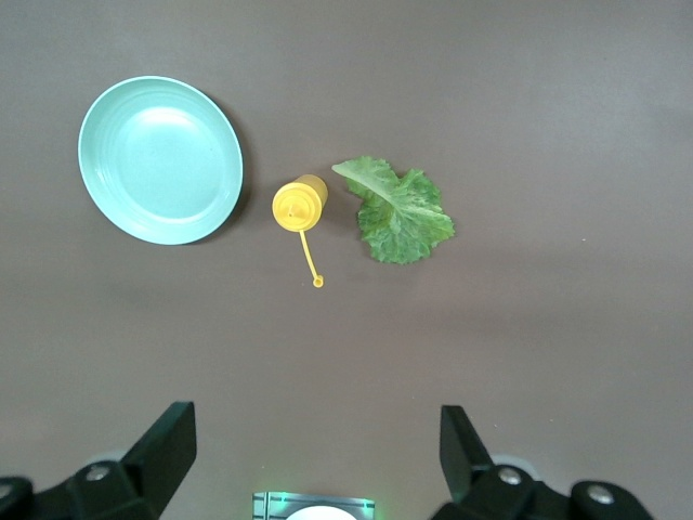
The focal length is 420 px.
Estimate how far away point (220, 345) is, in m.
0.599
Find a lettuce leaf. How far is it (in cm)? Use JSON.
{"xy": [403, 221], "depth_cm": 53.0}
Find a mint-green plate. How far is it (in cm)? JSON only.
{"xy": [159, 151], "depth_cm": 52.1}
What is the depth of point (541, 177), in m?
0.530
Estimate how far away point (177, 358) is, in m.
0.605
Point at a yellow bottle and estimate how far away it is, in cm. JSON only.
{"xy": [299, 200], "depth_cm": 39.1}
